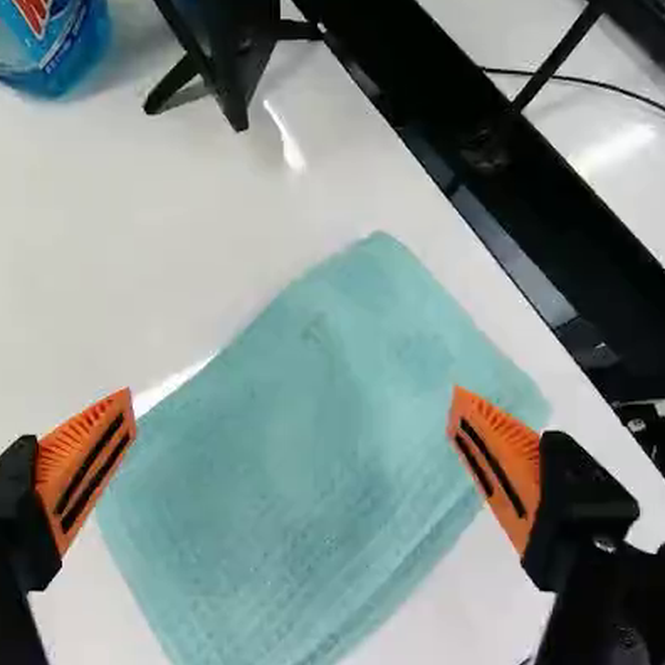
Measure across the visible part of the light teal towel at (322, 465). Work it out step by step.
Physical span ~ 24.9 cm
Opposite edges: (149, 622), (474, 328)
Span in pixels = sqrt((474 - 149)**2 + (622 - 328)**2) = 438 px
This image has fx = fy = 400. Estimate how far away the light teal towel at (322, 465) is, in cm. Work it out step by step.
Distance from the camera = focal length * physical span / span in pixels = 400 * 24.9 / 438 = 22.7 cm
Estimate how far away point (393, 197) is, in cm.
29.0
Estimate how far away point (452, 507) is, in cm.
22.4
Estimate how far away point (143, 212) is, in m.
0.287
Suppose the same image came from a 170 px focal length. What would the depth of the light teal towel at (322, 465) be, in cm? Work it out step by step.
Distance from the camera = focal length * physical span / span in pixels = 170 * 24.9 / 438 = 9.7 cm
